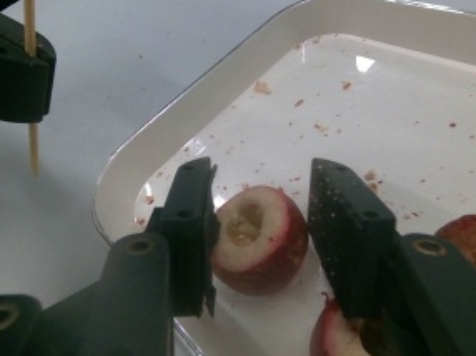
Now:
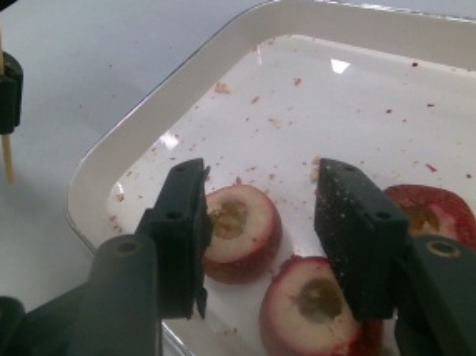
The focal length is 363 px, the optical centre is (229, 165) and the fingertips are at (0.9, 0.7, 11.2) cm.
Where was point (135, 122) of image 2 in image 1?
[169, 119]
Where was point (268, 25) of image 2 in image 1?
[314, 22]
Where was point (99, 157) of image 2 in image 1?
[129, 154]
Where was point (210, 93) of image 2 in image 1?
[249, 93]
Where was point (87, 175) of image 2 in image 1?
[116, 173]
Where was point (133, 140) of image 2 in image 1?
[166, 139]
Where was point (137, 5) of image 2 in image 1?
out of view
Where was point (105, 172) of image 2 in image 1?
[135, 171]
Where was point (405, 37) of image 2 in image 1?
[471, 42]
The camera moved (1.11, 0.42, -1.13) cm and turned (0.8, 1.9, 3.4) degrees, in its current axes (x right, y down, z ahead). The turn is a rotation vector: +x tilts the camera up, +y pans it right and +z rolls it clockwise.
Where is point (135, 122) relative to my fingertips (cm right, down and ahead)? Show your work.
Same point in image 1: (169, 119)
Lens distortion: small
Without the rotation = (169, 119) rotated by (-0.8, -1.9, -3.4) degrees = (154, 128)
Parallax in x = 154 − 135 = 19 px
Pixels from centre = 154 − 229 = -75 px
Depth = (focal length × move right − pixels from centre × move ahead) ÷ parallax = (363 × 1.11 − (-75) × (-1.13)) ÷ 19 = (402.93 − 84.75) ÷ 19 = 318.18 ÷ 19 = 16.7 cm
Right of the camera = (x − centre x) × depth ÷ focal length = (135 − 229) × 16.7 ÷ 363 = -4.3 cm
Down from the camera = (y − centre y) × depth ÷ focal length = (122 − 165) × 16.7 ÷ 363 = -2.0 cm
Offset = (right, down, depth) − fingertips = (-4.3, -2.0, 16.7) − (0.9, 0.7, 11.2) = (-5.2, -2.7, 5.5) cm
Between the fingers? no
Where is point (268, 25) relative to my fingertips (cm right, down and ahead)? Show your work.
Same point in image 1: (314, 22)
Lens distortion: small
Without the rotation = (314, 22) rotated by (-0.8, -1.9, -3.4) degrees = (293, 24)
Parallax in x = 293 − 268 = 25 px
Pixels from centre = 293 − 229 = 64 px
Depth = (focal length × move right − pixels from centre × move ahead) ÷ parallax = (363 × 1.11 − 64 × (-1.13)) ÷ 25 = (402.93 − (-72.32)) ÷ 25 = 475.25 ÷ 25 = 19.0 cm
Right of the camera = (x − centre x) × depth ÷ focal length = (268 − 229) × 19.0 ÷ 363 = 2.0 cm
Down from the camera = (y − centre y) × depth ÷ focal length = (25 − 165) × 19.0 ÷ 363 = -7.3 cm
Offset = (right, down, depth) − fingertips = (2.0, -7.3, 19.0) − (0.9, 0.7, 11.2) = (1.1, -8.0, 7.8) cm
Between the fingers? no
